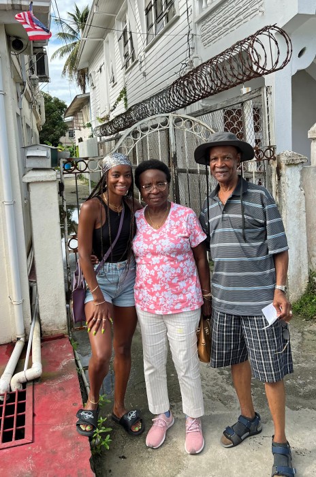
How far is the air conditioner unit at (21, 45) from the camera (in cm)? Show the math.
Endpoints: (10, 45), (30, 45)
Real size ≈ 18.6 cm
Size in the image = 30 − 10 = 20 px
Focal length ≈ 400 px
Distance from the camera = focal length × real size / size in the image = 400 × 18.6 / 20 = 372.0 cm
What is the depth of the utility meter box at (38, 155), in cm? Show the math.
Endpoints: (24, 157), (58, 157)
Real size ≈ 30.4 cm
Size in the image = 58 − 24 = 34 px
Distance from the camera = focal length × real size / size in the image = 400 × 30.4 / 34 = 357.6 cm
